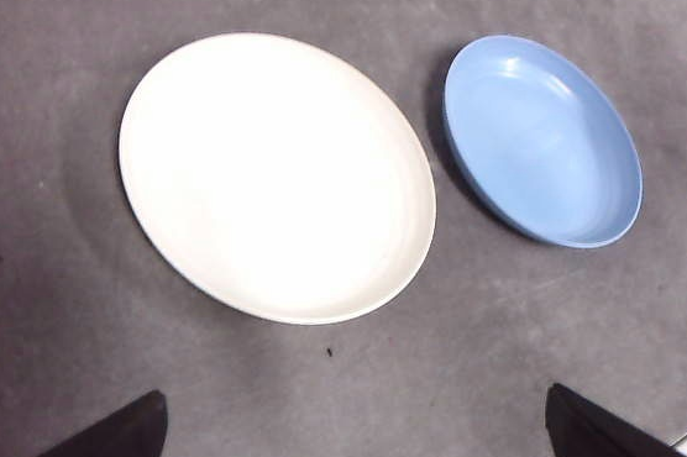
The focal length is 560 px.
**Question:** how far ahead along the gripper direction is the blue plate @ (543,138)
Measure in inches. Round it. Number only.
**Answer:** 16

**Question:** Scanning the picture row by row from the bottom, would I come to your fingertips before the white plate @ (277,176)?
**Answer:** yes

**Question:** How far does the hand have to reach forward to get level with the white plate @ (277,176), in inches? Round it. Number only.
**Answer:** 10

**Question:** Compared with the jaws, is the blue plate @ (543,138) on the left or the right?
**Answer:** right

